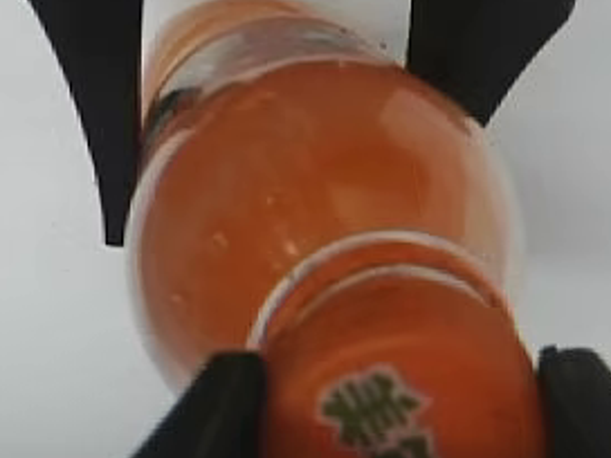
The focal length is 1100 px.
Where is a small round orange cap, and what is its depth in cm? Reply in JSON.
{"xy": [403, 443], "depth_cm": 10.6}
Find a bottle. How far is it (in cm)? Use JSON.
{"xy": [324, 209], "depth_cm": 13.9}
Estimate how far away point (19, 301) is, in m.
0.336
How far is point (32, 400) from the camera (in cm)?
34.3
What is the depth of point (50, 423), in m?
0.346
